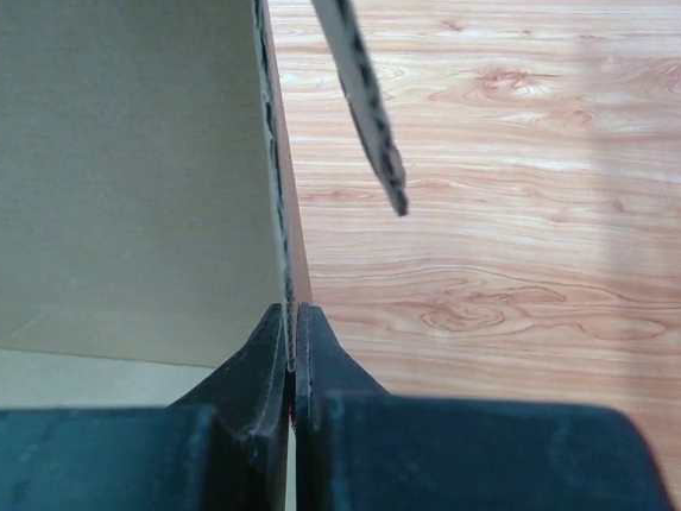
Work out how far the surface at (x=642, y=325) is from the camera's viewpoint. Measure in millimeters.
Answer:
Around 295 mm.
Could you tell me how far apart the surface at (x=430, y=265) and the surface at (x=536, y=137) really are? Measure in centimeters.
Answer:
Around 12.8 cm.
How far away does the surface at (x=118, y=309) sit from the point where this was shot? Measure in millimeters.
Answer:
Around 232 mm.
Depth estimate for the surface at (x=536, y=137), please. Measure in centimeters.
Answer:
Around 36.3 cm.
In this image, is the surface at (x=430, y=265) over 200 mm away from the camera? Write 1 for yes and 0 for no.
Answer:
1
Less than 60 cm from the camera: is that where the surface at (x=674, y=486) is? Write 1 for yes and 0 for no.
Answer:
1
